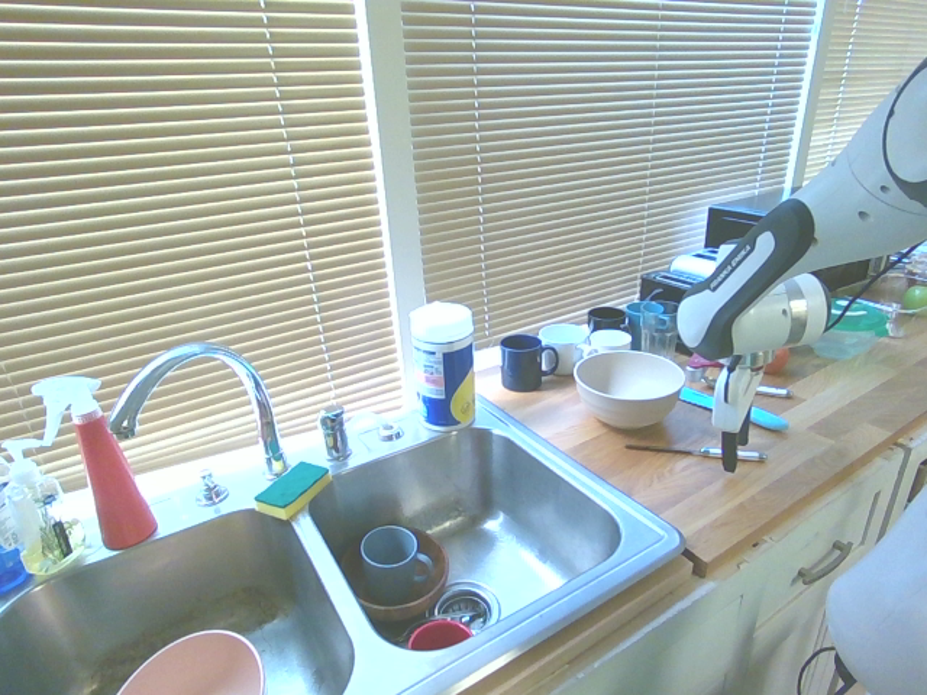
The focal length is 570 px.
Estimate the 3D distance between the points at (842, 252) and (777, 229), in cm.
5.9
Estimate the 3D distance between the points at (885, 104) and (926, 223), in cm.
10.6
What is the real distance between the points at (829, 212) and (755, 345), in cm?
21.0
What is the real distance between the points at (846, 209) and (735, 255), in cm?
12.3
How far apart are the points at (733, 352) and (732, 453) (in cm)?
22.3
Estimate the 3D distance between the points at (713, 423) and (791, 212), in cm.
34.8
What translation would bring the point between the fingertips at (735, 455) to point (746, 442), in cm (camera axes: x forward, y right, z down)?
2.3, 3.0, -1.7
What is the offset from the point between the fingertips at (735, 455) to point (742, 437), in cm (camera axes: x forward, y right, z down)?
2.5, 2.4, -2.3
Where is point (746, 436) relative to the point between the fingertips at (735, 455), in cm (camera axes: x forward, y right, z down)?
2.0, 2.8, -2.7
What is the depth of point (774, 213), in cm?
55.9
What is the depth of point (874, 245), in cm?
51.2
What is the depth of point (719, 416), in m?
0.785
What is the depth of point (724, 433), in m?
0.831
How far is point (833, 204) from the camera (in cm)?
51.3
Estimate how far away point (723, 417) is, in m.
0.782
